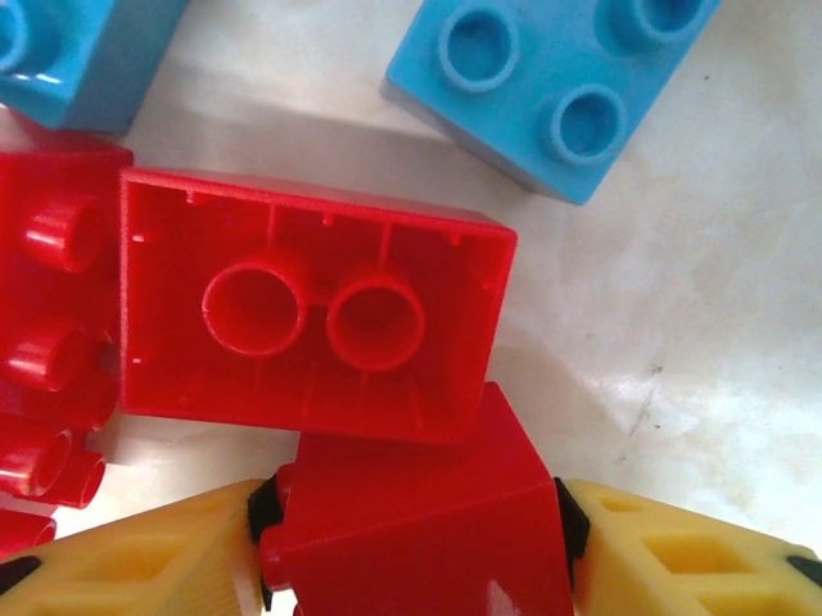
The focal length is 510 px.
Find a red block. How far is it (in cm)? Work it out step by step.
Location: (284, 340)
Opposite edges: (125, 289), (494, 325)
Span in the image = √((494 − 125)² + (325 − 289)²) = 371 px
Real span ≈ 4.7 cm
Depth = focal length × real span ÷ span in the image = 510 × 4.7 ÷ 371 = 6.5 cm
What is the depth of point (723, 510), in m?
0.113
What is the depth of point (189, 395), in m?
0.069
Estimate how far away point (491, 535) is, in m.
0.068
